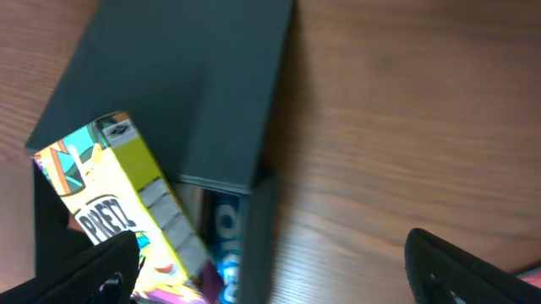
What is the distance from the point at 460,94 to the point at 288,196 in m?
0.160

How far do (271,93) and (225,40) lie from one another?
67 mm

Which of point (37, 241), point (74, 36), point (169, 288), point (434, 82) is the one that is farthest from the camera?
point (74, 36)

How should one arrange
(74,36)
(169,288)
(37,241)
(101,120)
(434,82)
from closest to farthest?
(101,120) < (169,288) < (434,82) < (37,241) < (74,36)

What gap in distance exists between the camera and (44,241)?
24.8cm

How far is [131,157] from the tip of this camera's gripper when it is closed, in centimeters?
11.8

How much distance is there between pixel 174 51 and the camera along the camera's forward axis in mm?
237

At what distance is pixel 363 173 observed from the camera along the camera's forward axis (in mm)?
233

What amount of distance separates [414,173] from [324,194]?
7.6 centimetres

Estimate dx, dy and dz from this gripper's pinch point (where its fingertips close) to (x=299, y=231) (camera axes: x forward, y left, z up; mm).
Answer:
(161, -30, -41)

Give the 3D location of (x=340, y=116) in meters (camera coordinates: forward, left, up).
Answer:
(0.233, -0.061, 0.029)

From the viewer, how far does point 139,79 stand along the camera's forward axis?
0.767 ft

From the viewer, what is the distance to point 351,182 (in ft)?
0.778

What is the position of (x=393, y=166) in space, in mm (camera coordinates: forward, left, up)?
(226, -103, -13)

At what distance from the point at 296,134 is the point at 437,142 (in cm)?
11.3

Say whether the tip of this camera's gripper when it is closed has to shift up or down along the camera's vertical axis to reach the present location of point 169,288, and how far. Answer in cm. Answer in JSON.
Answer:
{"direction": "down", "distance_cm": 6.1}

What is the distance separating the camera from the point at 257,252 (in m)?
0.224

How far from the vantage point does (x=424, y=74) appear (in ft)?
0.693

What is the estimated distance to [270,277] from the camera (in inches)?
10.62

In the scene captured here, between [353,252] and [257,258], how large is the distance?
8.7 cm

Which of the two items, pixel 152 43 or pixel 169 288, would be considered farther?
pixel 152 43

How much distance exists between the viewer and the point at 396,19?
0.696 ft

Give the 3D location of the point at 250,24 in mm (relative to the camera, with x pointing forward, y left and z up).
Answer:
(231, 15, 107)

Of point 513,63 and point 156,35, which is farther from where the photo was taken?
point 156,35

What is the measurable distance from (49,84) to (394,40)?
0.372m

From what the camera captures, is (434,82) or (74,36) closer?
(434,82)

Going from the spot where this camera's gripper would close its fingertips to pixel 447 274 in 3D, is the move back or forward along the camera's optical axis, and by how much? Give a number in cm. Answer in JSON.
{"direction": "back", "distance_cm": 2.1}
